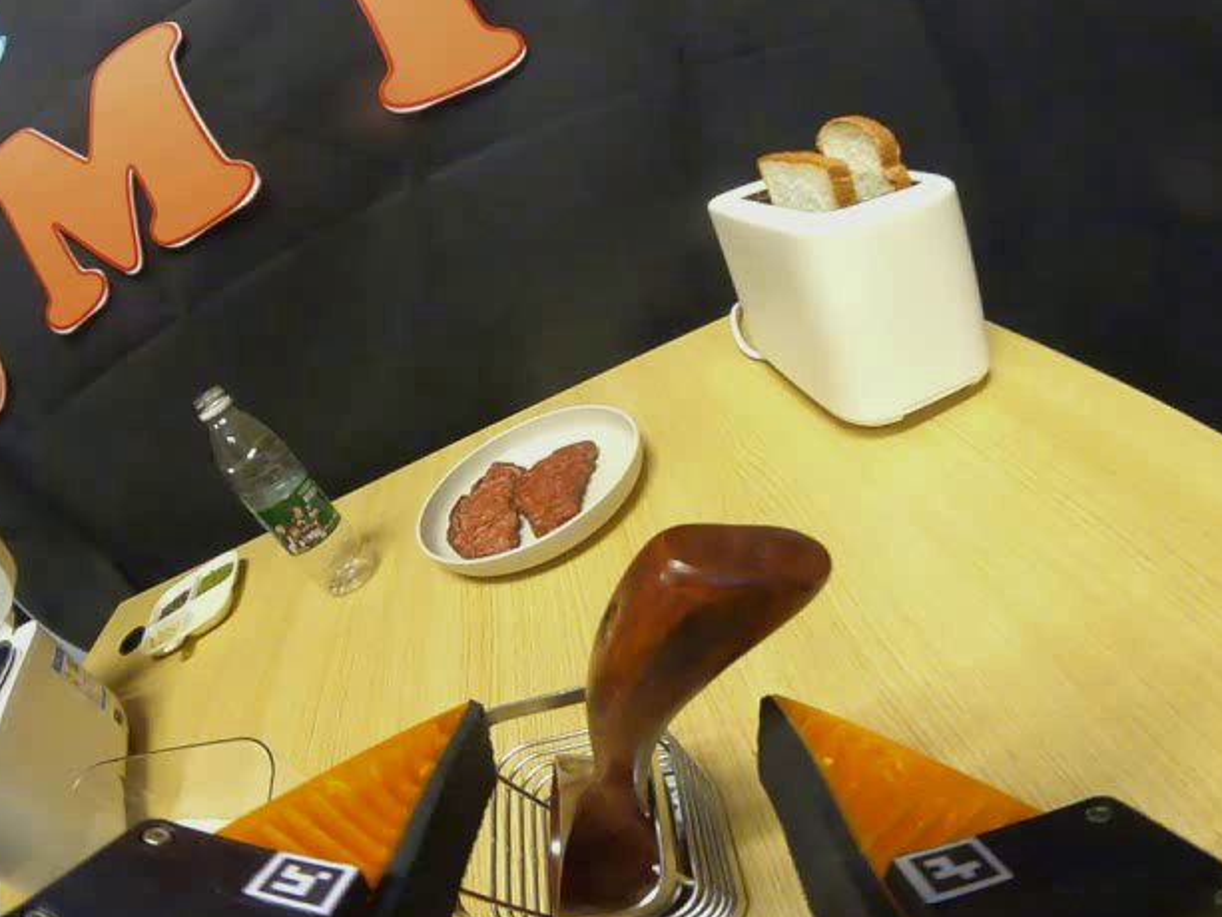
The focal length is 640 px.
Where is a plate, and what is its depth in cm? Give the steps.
Position in the image: (593, 421)
Edge pixels: (422, 549), (640, 440)
Size in pixels = √((640 - 422)² + (549 - 440)²) = 244 px
Physical size ≈ 20.0 cm
Depth = focal length · physical size / size in pixels = 640 · 20.0 / 244 = 52.5 cm
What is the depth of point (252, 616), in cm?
53.6
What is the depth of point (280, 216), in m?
0.563
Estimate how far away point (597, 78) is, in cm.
54.8
